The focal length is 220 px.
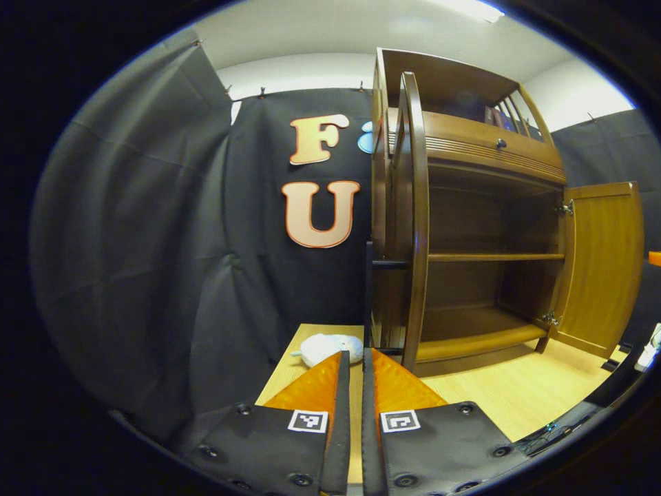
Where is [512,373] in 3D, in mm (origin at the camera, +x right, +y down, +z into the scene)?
(493, 399, 354)

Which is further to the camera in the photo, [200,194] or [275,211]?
[275,211]

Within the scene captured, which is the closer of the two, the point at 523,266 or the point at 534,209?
the point at 534,209

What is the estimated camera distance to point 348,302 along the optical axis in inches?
38.38

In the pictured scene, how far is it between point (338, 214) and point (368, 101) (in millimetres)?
710

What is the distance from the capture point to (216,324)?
2.429 feet

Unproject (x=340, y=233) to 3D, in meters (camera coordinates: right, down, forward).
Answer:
(0.041, -0.067, 0.917)

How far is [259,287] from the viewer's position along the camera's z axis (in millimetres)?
971

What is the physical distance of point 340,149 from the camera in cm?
89.2

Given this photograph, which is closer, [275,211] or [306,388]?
[306,388]

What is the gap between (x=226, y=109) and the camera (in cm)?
78.2

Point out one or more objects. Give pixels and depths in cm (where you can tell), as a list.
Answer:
- wooden shoe cabinet [494, 207]: 68.3 cm
- table [521, 393]
- white plush toy [328, 348]: 52.6 cm

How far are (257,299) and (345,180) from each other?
717mm

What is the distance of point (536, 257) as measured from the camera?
37.6cm

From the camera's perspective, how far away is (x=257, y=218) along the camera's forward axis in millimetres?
963

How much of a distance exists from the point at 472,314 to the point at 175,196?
115.1 cm

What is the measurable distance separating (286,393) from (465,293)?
2.917ft

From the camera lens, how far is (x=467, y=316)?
65.9 centimetres
